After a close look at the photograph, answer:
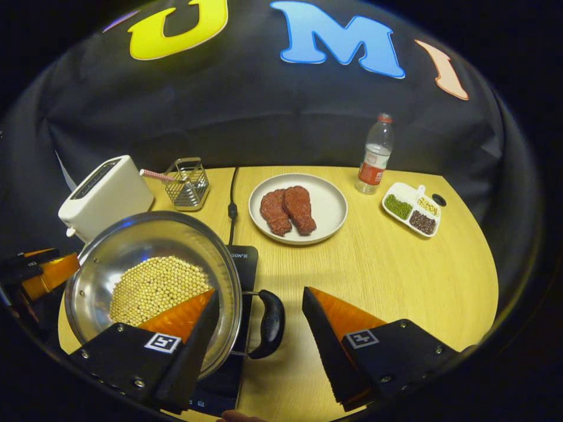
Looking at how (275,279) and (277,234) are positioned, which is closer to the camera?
(275,279)

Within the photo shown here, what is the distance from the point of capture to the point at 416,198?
415 mm

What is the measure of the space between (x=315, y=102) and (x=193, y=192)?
396mm

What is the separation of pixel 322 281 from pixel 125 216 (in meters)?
0.412

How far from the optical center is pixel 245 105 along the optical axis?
40.4 cm

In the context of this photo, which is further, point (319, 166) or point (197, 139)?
point (319, 166)

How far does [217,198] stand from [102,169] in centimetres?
31.1

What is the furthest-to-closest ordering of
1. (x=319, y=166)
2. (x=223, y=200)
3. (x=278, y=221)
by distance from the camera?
(x=319, y=166) → (x=223, y=200) → (x=278, y=221)

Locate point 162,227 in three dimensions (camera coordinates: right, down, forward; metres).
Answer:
(-0.165, 0.026, 0.224)

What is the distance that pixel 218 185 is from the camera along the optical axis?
1.605 feet

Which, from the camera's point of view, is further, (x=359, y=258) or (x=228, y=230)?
(x=228, y=230)

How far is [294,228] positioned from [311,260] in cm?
8.4

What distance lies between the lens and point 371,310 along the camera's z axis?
0.798 ft

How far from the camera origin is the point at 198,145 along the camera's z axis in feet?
1.546

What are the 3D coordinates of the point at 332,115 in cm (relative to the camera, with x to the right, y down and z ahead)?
(14.5, -28.6, 43.3)

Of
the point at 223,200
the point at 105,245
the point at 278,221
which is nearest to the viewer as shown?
the point at 105,245

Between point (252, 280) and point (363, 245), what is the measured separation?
0.758 ft

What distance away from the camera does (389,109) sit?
393 millimetres

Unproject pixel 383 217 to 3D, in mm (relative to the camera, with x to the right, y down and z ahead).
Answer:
(240, 14, 395)

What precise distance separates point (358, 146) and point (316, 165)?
0.481ft

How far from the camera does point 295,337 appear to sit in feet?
0.713

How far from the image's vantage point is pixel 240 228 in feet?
1.251

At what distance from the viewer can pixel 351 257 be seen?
0.324 meters
